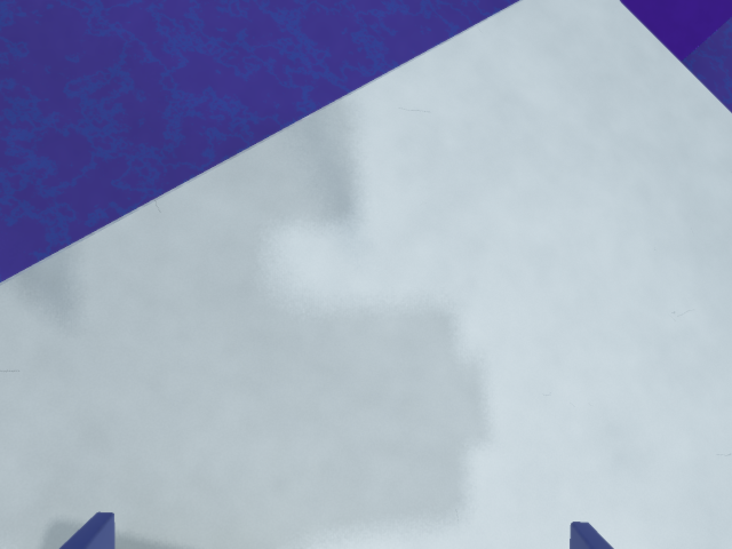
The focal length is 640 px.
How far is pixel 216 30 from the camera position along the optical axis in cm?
117.0

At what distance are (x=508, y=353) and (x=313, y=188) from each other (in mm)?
128

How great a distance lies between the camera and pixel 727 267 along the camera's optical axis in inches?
16.20

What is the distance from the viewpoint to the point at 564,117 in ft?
1.364

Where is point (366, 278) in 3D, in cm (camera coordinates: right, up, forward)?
(0.0, -0.2, 31.0)

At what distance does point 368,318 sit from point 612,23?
13.04 inches

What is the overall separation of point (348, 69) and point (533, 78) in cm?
88.4

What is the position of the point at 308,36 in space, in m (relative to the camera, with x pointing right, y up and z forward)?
(-0.114, 0.468, 1.248)

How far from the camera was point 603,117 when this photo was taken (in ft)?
1.412

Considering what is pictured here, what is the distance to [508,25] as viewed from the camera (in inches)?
17.14

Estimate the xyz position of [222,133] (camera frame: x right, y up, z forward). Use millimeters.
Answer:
(-245, 241, 1079)

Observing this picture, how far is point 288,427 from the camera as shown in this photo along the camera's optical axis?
26.5cm

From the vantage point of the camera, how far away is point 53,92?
3.262ft

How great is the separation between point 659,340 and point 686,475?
7.3cm

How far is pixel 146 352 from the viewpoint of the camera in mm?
256

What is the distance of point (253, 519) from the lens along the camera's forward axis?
24.5 cm

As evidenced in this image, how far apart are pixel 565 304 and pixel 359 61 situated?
40.49 inches

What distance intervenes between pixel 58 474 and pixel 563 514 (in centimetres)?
21.6
